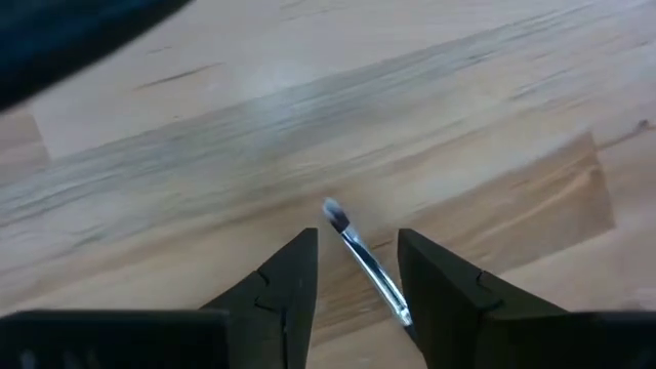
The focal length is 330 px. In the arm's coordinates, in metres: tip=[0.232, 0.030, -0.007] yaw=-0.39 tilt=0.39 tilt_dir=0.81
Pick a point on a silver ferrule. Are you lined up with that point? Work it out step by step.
Silver ferrule: pixel (365, 260)
Where the gripper would land: (353, 240)
Error right in the picture ≈ 0.005 m
Error up in the picture ≈ -0.008 m
Picture right, in the arm's axes = (cos(yaw), sin(yaw)) = (cos(-0.39), sin(-0.39)) = (0.925, -0.380)
Picture up, in the arm's axes = (-sin(yaw), cos(yaw)) = (0.380, 0.925)
Move = error right × picture right + error up × picture up = 0.005 × (0.925, -0.380) + (-0.008) × (0.380, 0.925) = (0.002, -0.009) m
Target = tip + move = (0.232, 0.030) + (0.002, -0.009) = (0.234, 0.021) m
Length of the move = √(0.002² + (-0.009)²) = 0.009 m
Lined up (within 0.02 m)? 0.009 < 0.02, so yes
